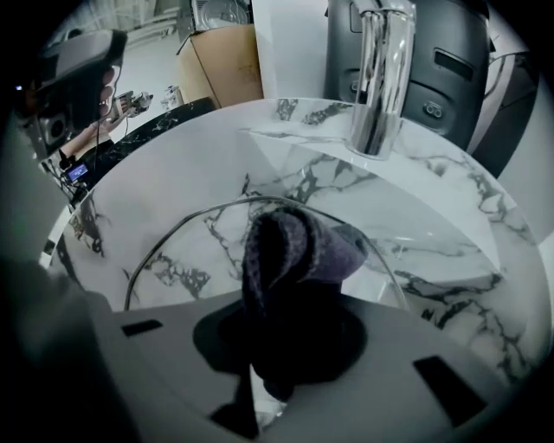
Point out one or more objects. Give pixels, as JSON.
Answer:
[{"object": "cloth", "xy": [294, 251]}, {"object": "chrome faucet", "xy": [381, 79]}]

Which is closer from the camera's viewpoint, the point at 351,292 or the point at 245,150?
the point at 351,292

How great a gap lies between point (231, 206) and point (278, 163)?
143mm

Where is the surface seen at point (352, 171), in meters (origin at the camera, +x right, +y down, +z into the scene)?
(0.063, -0.044, 0.104)

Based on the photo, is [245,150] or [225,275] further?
[245,150]

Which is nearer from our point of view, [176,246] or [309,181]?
[309,181]

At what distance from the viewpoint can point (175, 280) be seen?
6.49 inches

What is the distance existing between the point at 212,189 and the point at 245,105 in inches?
6.26

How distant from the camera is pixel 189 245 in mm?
206

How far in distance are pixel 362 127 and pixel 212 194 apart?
0.250 metres

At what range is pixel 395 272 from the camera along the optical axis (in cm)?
12.7

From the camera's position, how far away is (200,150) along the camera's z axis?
0.563 ft

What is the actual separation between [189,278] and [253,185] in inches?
8.49

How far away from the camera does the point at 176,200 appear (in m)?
0.183

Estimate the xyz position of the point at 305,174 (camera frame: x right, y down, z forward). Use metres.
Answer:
(0.028, -0.056, 0.150)

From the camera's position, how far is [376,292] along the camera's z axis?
142 mm

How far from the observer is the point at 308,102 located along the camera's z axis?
0.152 m

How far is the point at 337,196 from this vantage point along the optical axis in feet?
0.444
